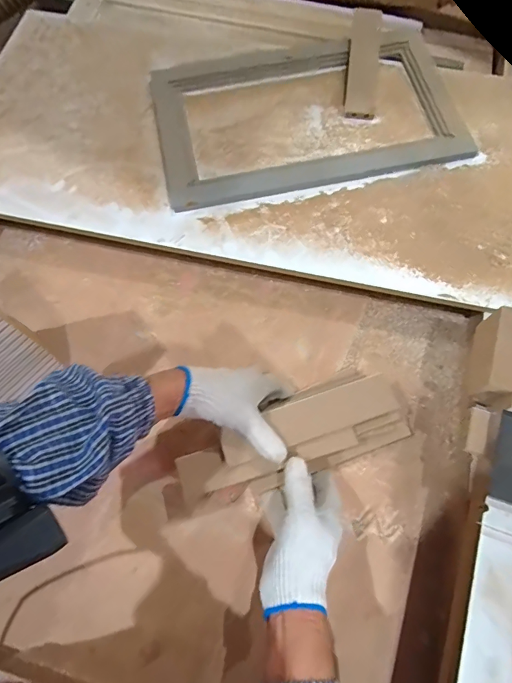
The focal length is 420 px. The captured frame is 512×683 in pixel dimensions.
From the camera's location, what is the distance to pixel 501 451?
0.39 m

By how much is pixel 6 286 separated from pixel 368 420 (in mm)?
528

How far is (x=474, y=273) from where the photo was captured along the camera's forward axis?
0.53 m

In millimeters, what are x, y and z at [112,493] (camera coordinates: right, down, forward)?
(-171, 182, 505)

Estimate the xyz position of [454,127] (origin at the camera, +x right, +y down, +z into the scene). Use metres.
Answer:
(0.287, -0.310, 0.611)

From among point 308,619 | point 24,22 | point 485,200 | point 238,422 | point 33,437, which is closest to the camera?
point 33,437

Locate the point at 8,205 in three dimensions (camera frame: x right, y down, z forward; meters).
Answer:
(-0.352, -0.193, 0.601)

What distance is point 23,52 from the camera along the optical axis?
27.83 inches

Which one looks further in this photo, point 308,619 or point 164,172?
point 164,172

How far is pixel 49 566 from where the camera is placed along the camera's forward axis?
0.48 meters

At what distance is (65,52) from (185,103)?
26.0cm

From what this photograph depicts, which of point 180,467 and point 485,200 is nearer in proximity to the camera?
point 180,467

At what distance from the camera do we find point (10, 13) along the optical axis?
2.887 feet

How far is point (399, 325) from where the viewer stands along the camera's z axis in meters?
0.57

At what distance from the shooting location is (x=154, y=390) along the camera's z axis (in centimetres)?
37.9

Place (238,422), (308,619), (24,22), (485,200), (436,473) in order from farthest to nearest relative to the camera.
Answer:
(24,22), (485,200), (436,473), (238,422), (308,619)

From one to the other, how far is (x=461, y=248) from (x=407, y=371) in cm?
17.3

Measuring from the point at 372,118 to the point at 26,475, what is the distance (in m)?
0.63

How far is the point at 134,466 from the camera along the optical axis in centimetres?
51.8

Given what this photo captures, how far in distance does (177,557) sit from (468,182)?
2.004 feet

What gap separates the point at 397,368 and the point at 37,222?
51.5 centimetres

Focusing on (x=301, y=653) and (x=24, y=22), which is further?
(x=24, y=22)

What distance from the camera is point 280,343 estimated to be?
563 mm
